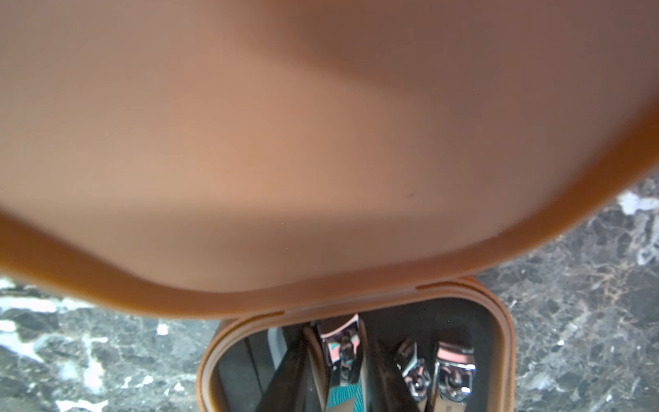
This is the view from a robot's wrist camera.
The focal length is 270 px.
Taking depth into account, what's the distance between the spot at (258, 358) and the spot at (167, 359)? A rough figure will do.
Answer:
Roughly 46 mm.
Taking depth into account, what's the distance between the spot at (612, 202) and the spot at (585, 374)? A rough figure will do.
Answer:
Roughly 84 mm.
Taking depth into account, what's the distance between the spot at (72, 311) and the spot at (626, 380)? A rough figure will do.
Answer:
Roughly 248 mm.
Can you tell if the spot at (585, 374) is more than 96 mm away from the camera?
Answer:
Yes.
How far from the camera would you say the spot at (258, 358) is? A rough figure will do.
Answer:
Roughly 93 mm.
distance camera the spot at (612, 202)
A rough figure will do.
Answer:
Roughly 102 mm.
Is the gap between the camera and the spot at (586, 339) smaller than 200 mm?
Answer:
Yes.
